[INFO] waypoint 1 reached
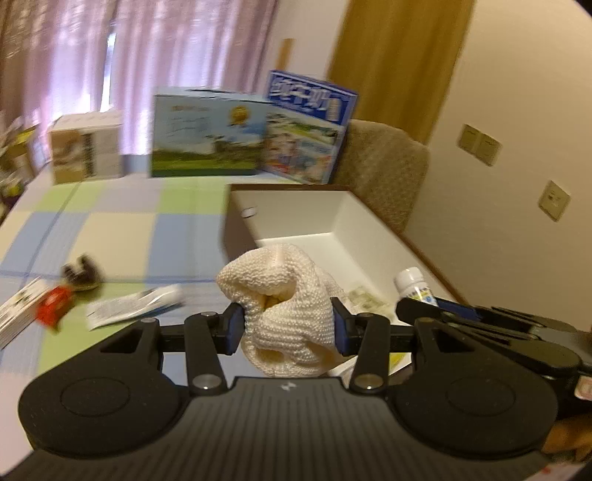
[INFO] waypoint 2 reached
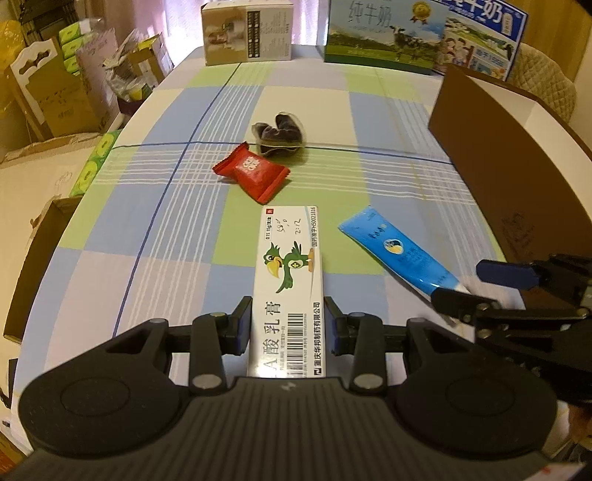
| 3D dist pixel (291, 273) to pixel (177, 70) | 538 mm. |
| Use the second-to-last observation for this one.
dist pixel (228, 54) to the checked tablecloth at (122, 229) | 1210 mm. |
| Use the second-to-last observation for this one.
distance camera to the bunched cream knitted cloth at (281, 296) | 134 mm. |
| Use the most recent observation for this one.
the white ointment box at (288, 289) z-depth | 146 mm. |
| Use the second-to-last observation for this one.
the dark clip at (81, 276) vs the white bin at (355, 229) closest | The dark clip. |
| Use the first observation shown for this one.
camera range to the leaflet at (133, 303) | 319 mm. |
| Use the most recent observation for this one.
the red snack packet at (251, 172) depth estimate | 266 mm. |
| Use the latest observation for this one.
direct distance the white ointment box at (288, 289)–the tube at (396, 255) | 121 mm. |
